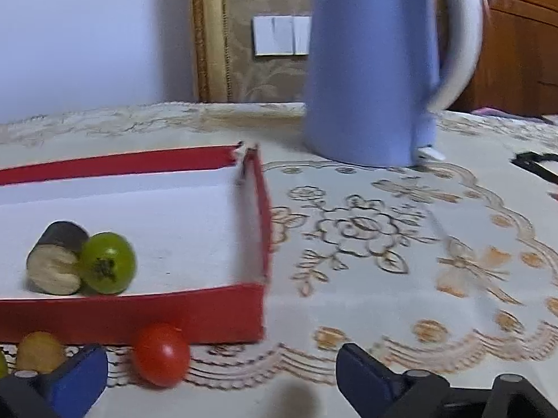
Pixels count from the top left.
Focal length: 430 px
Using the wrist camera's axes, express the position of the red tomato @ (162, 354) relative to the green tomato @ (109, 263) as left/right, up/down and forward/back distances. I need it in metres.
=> Right 0.034 meters, down 0.035 meters, back 0.048 meters.
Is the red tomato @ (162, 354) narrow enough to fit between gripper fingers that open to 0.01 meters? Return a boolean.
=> False
